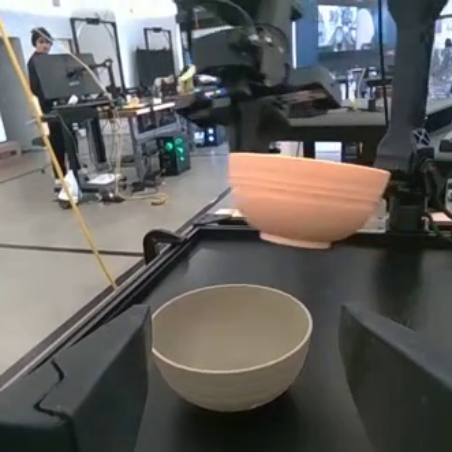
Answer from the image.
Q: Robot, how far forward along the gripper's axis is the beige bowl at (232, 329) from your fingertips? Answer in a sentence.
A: Counting only the direction the gripper points, the beige bowl at (232, 329) is ahead of the jaw tips by 320 mm.
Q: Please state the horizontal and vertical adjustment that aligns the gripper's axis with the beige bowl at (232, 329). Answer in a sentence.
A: To line the gripper up with the beige bowl at (232, 329) in its own frame, it should move 16 mm right and 186 mm down.
